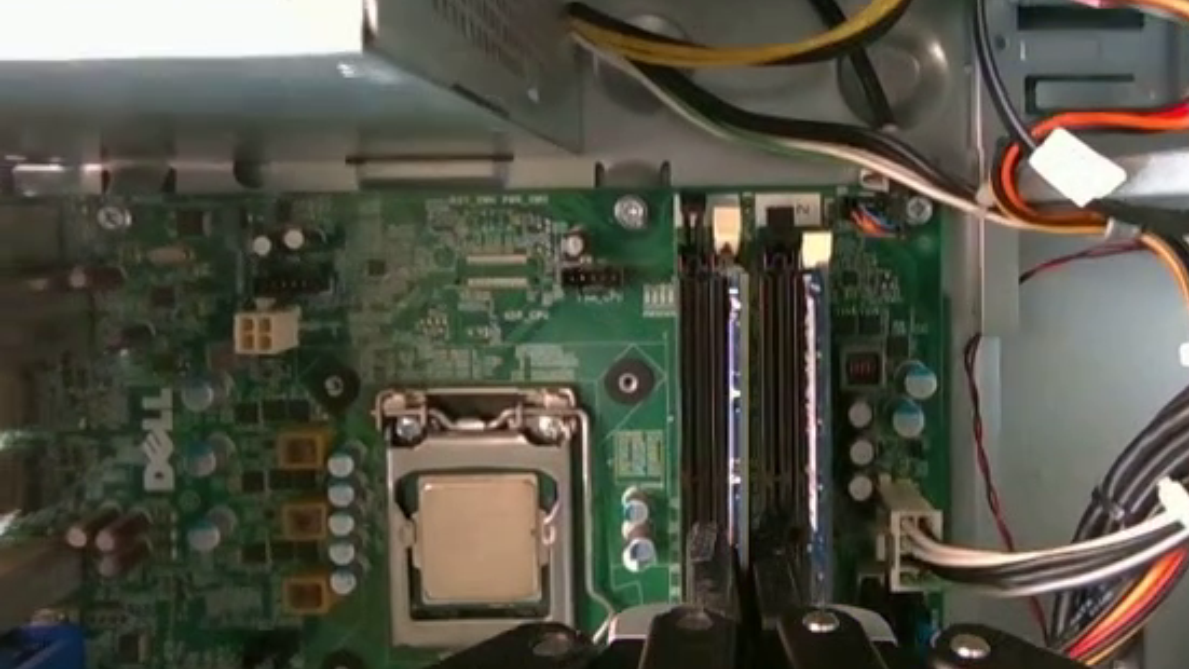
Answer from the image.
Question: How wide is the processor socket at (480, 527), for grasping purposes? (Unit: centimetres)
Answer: 3.1 cm

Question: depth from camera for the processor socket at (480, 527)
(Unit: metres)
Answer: 0.213 m

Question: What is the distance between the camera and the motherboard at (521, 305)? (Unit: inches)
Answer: 8.6 in

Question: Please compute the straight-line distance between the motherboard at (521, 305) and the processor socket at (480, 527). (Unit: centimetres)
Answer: 5.6 cm

